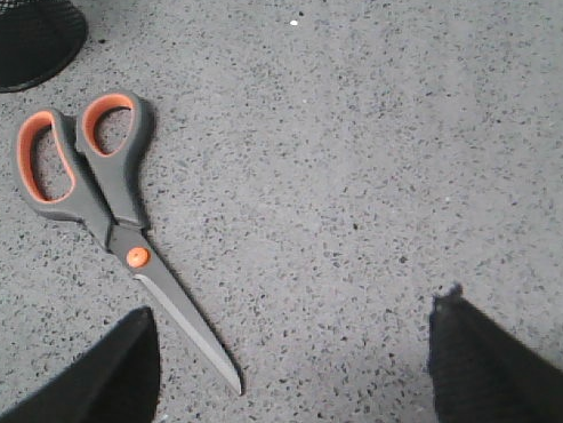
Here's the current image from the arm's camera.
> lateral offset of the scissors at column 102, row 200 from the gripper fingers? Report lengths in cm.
9.9 centimetres to the left.
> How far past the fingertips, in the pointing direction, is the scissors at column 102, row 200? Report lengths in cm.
Roughly 17.2 centimetres.
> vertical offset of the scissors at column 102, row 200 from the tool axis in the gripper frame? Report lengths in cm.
3.5 centimetres down.
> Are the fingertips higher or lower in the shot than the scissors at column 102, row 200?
Lower.
